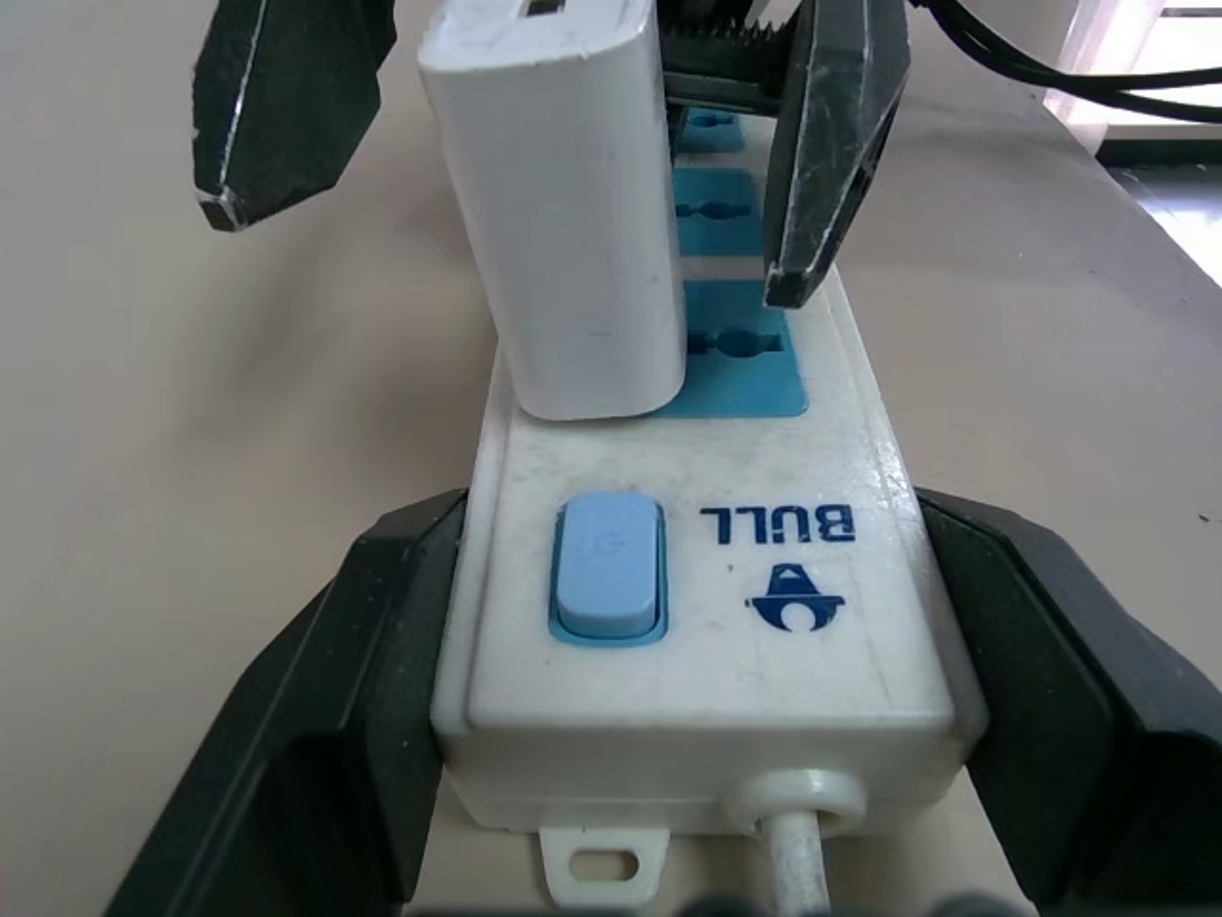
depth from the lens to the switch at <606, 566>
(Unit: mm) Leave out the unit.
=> 86
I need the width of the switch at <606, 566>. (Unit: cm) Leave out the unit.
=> 1.3
